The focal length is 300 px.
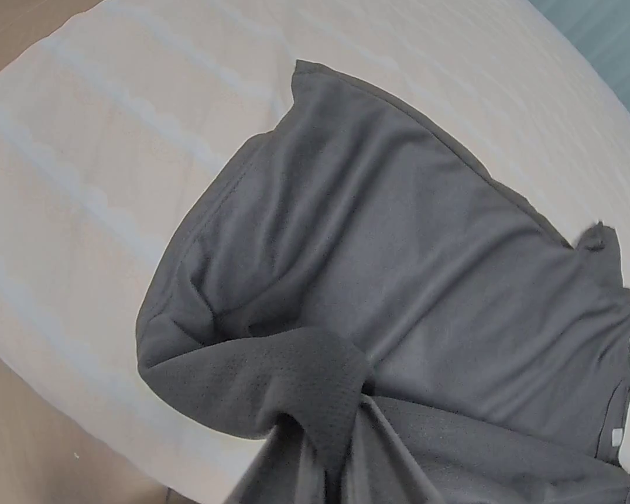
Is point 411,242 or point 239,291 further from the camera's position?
point 411,242

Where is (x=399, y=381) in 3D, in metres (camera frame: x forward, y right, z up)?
(0.191, 0.056, -0.087)

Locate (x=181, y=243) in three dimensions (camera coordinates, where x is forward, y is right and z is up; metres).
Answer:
(0.181, -0.083, 0.005)

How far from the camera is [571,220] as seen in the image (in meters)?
0.330

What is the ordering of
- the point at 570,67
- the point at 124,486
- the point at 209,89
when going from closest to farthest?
the point at 124,486, the point at 209,89, the point at 570,67

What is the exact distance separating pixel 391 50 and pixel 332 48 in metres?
0.084

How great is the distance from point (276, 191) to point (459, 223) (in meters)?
0.160

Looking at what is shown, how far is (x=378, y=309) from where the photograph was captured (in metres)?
0.205

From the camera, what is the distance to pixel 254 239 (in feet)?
0.622

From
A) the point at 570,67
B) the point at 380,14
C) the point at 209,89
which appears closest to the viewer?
the point at 209,89

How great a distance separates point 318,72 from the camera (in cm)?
25.7

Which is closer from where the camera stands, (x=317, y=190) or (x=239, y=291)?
(x=239, y=291)

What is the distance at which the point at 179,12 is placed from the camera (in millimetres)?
234

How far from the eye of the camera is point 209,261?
180 mm

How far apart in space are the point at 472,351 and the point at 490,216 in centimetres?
12.8

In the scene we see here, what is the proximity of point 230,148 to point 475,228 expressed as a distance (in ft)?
0.714

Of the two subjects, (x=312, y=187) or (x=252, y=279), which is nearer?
(x=252, y=279)

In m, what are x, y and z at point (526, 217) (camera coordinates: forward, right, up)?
(0.279, 0.224, 0.036)

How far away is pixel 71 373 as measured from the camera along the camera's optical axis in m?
0.144

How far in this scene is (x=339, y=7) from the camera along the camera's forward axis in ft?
1.043

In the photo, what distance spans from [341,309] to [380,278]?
1.45 inches

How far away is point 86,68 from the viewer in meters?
0.189

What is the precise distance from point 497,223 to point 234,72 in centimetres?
28.0
